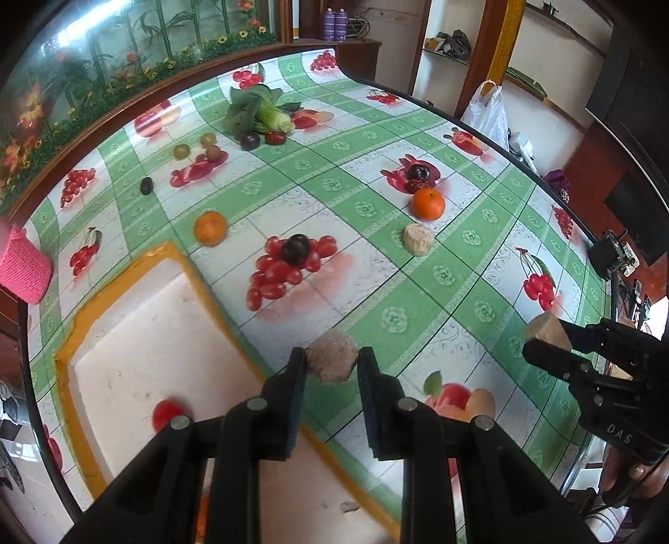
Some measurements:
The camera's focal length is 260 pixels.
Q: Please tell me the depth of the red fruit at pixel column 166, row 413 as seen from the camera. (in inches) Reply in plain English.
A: In camera coordinates, the red fruit at pixel column 166, row 413 has a depth of 5.2 inches.
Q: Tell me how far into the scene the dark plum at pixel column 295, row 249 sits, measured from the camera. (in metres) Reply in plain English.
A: From the viewpoint of this photo, the dark plum at pixel column 295, row 249 is 0.200 metres away.
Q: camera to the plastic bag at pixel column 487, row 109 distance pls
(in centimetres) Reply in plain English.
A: From where the picture was taken, the plastic bag at pixel column 487, row 109 is about 71.8 centimetres away.
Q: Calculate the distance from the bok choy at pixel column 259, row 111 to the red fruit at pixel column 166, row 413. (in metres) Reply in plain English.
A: distance from the bok choy at pixel column 259, row 111 to the red fruit at pixel column 166, row 413 is roughly 0.366 metres
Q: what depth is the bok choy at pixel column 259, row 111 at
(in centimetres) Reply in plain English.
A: Looking through the camera, the bok choy at pixel column 259, row 111 is about 28.7 centimetres away.
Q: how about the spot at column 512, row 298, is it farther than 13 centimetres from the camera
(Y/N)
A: Y
